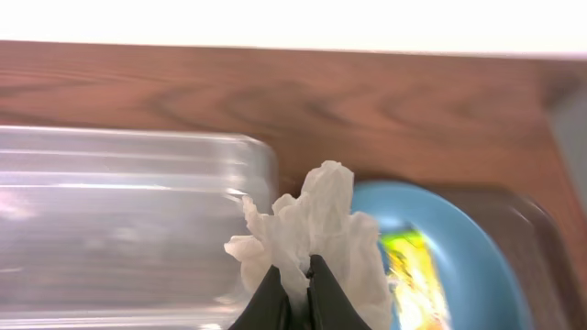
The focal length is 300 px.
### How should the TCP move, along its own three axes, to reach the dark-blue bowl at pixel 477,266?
17.0 centimeters to the right, then 13.4 centimeters down, then 13.6 centimeters forward.

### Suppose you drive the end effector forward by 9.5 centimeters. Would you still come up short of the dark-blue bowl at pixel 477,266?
Yes.

